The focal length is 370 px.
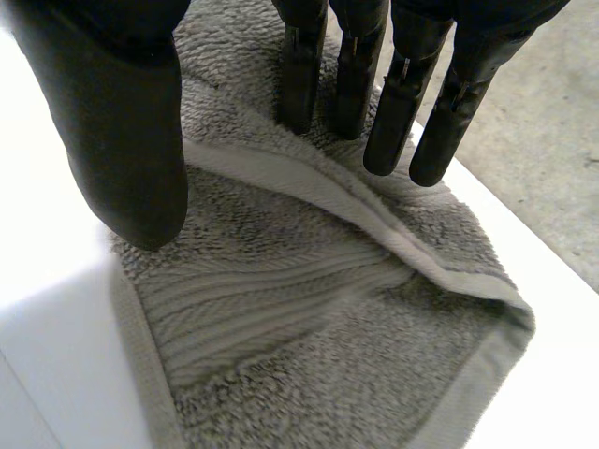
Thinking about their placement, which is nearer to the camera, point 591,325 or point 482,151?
point 591,325

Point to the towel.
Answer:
(309, 310)

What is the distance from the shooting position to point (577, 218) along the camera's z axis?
18.50 inches

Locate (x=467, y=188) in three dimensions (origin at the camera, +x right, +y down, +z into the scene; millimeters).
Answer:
(218, -42, 467)

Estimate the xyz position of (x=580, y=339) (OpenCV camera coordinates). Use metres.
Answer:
(0.279, 0.116, 0.358)

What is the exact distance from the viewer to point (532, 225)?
49.9 centimetres

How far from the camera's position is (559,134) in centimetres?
45.7

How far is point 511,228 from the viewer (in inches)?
18.12

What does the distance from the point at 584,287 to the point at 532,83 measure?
0.867ft

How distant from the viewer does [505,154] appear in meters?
0.49

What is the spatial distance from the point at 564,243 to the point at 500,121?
184 millimetres

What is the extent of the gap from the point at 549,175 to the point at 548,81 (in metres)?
0.12

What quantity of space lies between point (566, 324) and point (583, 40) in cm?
32.2

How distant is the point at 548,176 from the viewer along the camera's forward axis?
0.47 metres

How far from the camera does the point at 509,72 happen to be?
0.47 m

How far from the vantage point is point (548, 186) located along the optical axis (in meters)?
0.48
